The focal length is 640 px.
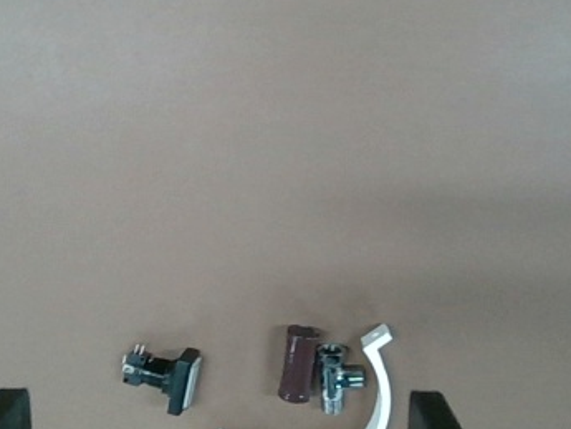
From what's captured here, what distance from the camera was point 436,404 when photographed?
5.84 inches

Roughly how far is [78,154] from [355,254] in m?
0.254

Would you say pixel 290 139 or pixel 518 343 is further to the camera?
pixel 518 343

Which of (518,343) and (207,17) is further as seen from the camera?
(518,343)

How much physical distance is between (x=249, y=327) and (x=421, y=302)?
0.154 m

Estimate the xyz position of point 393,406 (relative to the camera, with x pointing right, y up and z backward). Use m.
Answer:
(0.097, -0.173, -0.591)

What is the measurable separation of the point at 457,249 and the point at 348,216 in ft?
0.332

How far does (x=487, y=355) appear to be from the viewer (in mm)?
589

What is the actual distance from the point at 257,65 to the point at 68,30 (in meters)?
0.161

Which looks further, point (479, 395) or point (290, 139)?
point (479, 395)

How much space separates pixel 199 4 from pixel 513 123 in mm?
287

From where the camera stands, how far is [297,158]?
0.552m

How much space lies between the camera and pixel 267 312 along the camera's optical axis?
1.876 ft

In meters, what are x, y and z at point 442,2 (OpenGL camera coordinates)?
(0.132, 0.179, -0.537)

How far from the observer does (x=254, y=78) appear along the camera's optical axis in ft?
1.768

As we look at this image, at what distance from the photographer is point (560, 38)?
21.55 inches

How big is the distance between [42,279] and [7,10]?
0.231 m

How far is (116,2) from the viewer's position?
0.522 metres

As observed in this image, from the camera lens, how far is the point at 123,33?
0.526 metres

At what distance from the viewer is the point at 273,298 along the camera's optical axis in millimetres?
570

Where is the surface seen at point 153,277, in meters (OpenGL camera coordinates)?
(-0.116, -0.055, -0.562)
